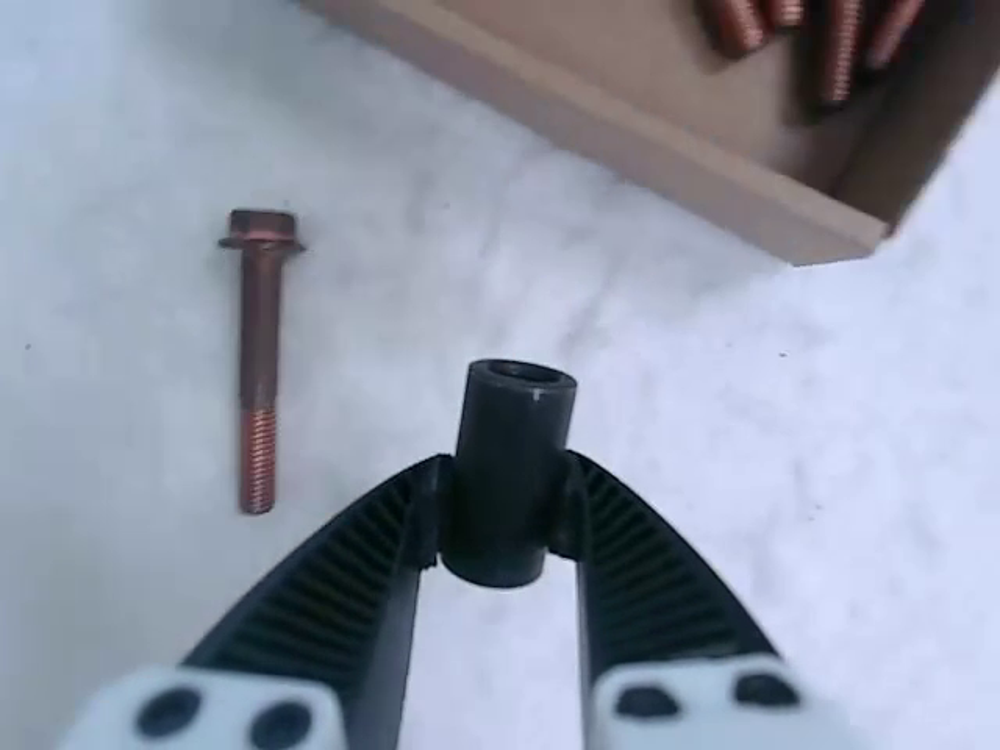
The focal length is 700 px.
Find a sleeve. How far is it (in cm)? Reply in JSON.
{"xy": [517, 416], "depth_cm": 11.5}
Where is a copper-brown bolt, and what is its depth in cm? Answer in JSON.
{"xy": [258, 366], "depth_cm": 17.2}
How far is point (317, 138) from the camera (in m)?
0.173
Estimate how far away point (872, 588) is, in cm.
18.0
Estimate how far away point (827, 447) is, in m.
0.177
